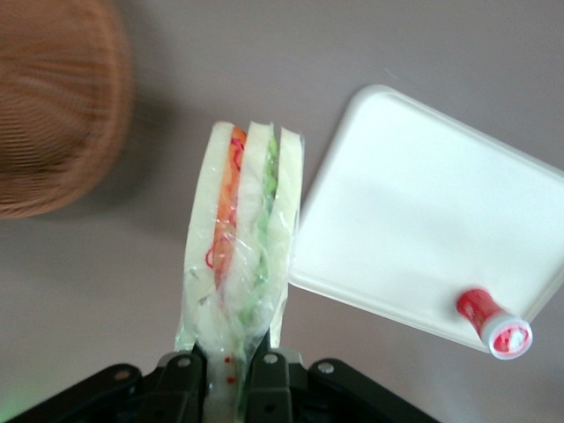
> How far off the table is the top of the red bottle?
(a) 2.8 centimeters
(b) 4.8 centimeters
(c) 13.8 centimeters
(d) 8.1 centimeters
d
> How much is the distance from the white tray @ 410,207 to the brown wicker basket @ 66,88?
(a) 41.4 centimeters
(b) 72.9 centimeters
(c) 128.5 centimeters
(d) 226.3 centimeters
a
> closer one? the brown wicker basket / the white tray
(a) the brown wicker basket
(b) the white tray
a
